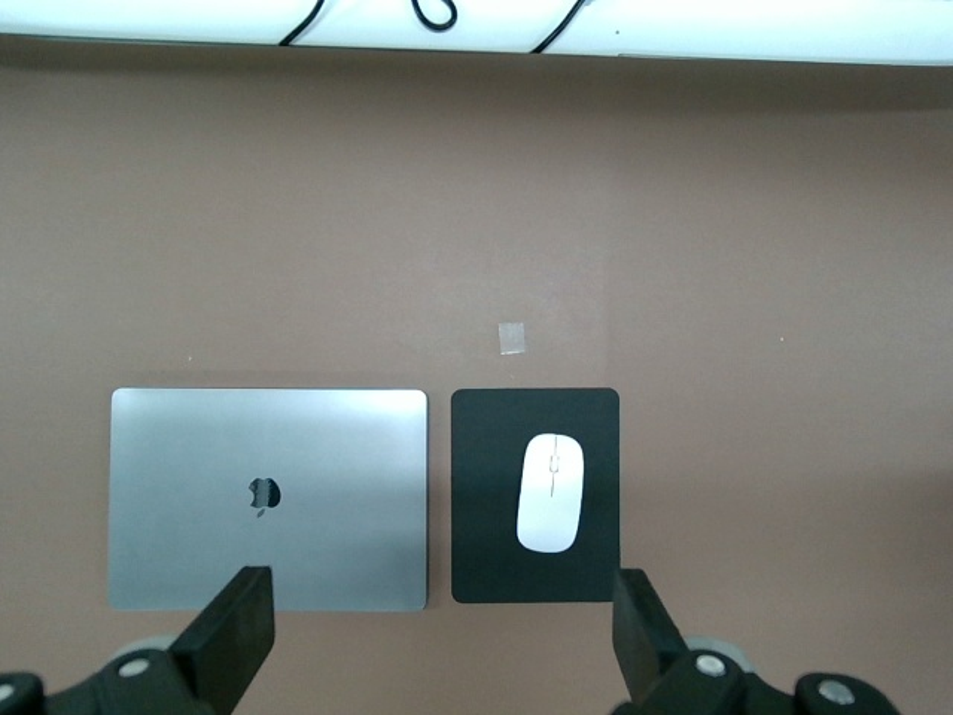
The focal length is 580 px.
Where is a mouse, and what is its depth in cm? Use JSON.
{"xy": [551, 487], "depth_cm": 55.6}
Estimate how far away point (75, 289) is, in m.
0.566
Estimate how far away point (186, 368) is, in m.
0.564
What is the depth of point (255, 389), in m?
0.561
